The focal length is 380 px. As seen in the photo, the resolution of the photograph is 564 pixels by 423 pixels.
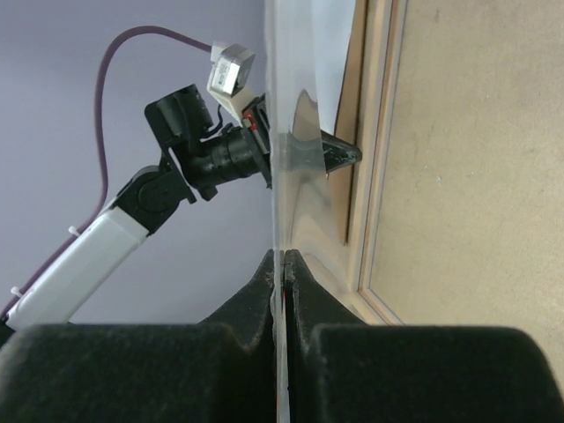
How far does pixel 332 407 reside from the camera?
0.030 meters

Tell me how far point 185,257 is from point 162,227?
7.9 cm

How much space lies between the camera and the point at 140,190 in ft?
1.415

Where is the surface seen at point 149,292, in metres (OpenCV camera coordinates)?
(-0.276, 0.168, 0.795)

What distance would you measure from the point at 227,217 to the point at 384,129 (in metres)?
0.485

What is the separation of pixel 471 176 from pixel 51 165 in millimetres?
710

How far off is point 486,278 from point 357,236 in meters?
0.187

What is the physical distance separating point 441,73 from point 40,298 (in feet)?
1.542

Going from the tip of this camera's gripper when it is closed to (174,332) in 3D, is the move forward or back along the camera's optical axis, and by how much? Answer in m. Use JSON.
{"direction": "back", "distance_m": 0.116}

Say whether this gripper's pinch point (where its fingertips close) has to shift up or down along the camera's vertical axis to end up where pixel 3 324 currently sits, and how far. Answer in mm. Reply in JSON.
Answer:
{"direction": "down", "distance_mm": 107}

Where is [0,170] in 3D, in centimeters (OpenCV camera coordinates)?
(-50.4, -7.3, 68.6)

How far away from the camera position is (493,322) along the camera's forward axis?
29.2 centimetres

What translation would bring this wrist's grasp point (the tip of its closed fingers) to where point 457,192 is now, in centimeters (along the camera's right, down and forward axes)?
(14.6, -3.3, 16.6)

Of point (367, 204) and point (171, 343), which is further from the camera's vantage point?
point (367, 204)

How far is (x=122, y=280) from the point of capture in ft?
2.544

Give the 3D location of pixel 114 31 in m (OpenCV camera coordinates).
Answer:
(-0.310, -0.333, 0.711)

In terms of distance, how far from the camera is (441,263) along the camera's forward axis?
342 millimetres

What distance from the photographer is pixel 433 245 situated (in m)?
0.350

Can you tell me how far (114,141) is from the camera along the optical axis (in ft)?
2.413

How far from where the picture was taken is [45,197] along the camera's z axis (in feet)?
2.342

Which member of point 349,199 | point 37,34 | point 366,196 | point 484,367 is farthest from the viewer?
point 37,34

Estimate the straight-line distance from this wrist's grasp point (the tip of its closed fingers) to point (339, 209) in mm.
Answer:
374

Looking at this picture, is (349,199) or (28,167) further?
(28,167)

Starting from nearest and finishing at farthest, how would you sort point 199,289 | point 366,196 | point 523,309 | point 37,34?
point 523,309
point 366,196
point 37,34
point 199,289

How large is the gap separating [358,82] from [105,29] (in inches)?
20.63

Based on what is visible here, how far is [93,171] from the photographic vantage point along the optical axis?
73.3 cm

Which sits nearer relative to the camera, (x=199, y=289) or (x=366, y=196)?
(x=366, y=196)
